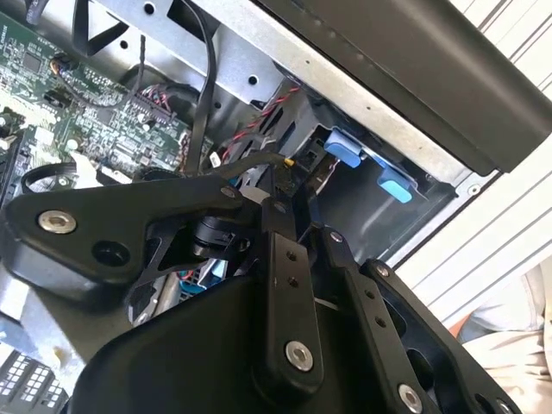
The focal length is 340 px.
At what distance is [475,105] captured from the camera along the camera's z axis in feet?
0.406

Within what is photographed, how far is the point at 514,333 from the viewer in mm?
652

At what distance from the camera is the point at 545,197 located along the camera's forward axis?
34.6cm

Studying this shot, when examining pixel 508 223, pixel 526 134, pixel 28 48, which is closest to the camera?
pixel 526 134

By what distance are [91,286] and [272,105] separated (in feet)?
0.555

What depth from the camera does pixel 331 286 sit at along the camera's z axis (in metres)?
0.103

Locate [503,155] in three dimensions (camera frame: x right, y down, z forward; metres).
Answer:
(0.089, -0.020, 0.133)

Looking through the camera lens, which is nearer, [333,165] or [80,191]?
[80,191]

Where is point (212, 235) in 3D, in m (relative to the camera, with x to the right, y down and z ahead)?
(-0.019, 0.009, 0.105)

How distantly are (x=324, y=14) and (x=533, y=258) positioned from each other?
1.380 ft

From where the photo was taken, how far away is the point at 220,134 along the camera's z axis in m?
0.295

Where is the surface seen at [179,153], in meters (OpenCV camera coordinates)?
(-0.082, -0.045, 0.291)

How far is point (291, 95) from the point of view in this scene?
7.72 inches

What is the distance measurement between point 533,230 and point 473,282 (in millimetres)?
88

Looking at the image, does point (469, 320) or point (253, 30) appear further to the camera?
point (469, 320)

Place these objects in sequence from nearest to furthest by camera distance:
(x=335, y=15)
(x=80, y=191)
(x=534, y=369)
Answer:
(x=80, y=191) → (x=335, y=15) → (x=534, y=369)

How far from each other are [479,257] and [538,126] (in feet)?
1.002

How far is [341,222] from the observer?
228 mm

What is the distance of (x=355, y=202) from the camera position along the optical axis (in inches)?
8.88

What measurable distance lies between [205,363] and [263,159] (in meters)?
0.101

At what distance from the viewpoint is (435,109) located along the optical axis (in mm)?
123

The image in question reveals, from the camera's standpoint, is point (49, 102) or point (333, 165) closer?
point (333, 165)

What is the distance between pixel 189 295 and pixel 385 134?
191mm
